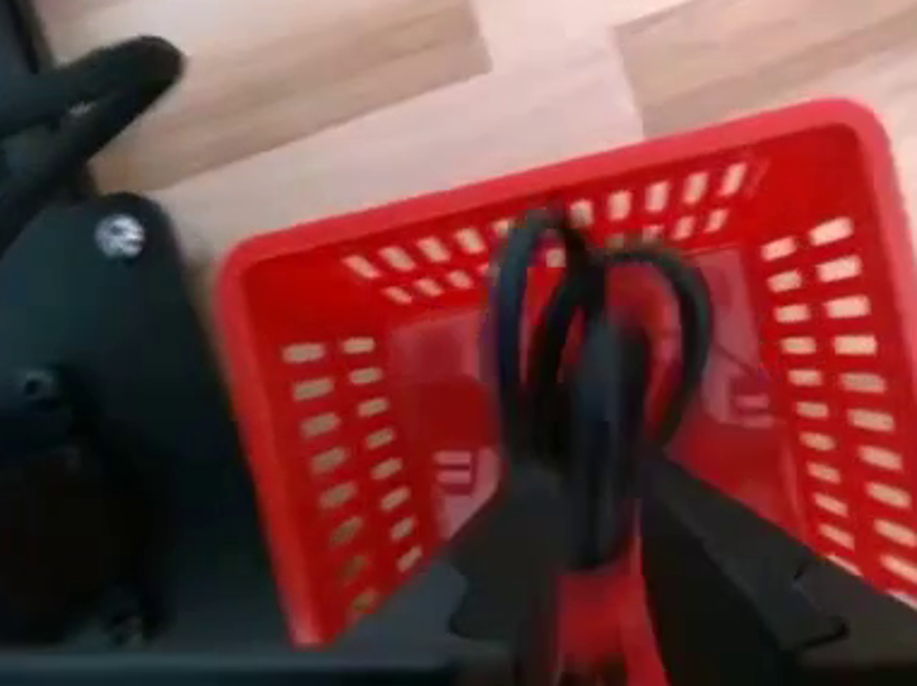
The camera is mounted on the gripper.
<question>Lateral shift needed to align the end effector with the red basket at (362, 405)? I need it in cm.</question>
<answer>4.8 centimetres to the left to line up with the red basket at (362, 405).</answer>
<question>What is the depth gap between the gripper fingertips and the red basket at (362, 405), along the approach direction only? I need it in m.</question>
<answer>I'd say 0.061 metres.</answer>
